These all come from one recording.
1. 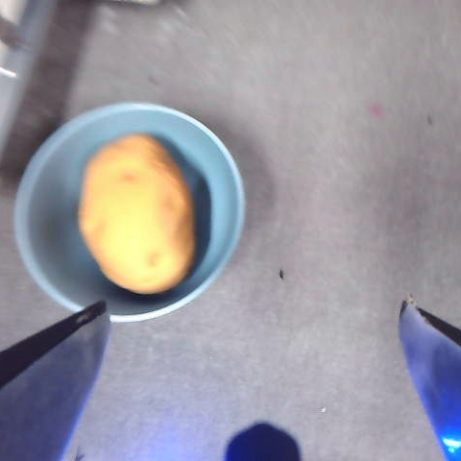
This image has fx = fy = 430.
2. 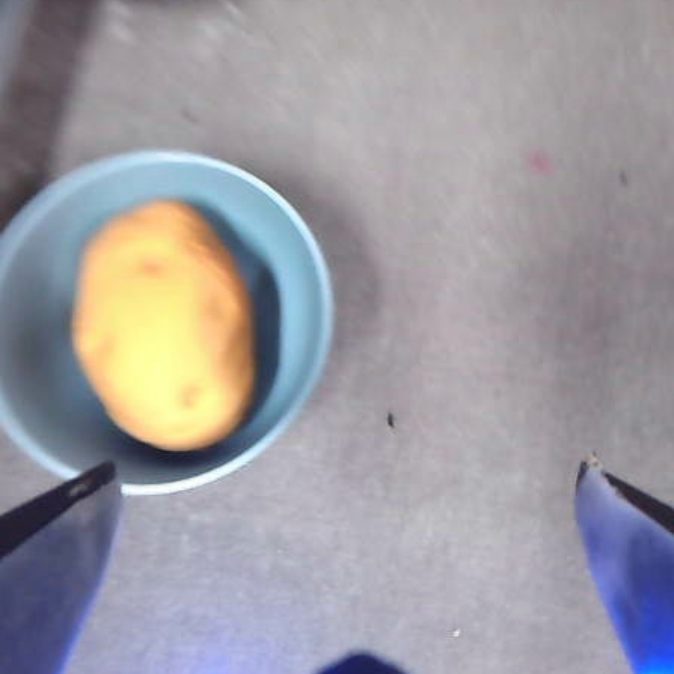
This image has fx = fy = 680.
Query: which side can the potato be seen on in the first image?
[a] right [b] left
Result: [b]
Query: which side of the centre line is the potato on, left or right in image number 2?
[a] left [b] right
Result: [a]
